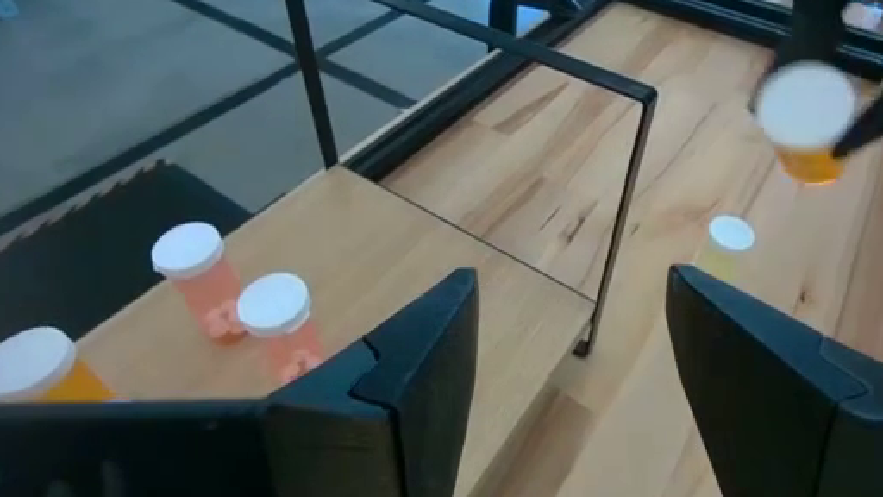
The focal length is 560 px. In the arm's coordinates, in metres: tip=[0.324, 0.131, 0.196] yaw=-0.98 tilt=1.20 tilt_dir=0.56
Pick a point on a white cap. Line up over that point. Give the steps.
White cap: at (26, 363)
Going straight down, the gripper lands: below the picture
Offset right in the picture ≈ -0.179 m
Offset up in the picture ≈ 0.040 m
Picture right, in the arm's axes = (cos(yaw), sin(yaw)) = (cos(-0.98), sin(-0.98)) = (0.557, -0.830)
Picture up, in the arm's axes = (-sin(yaw), cos(yaw)) = (0.830, 0.557)
Move = offset right × picture right + offset up × picture up = -0.179 × (0.557, -0.830) + 0.040 × (0.830, 0.557) = (-0.067, 0.171) m
New position = tip + move = (0.324, 0.131) + (-0.067, 0.171) = (0.257, 0.302) m
Length of the move = √((-0.067)² + 0.171²) = 0.184 m
Lined up before moving (within 0.02 m)? 0.184 ≥ 0.02, so no
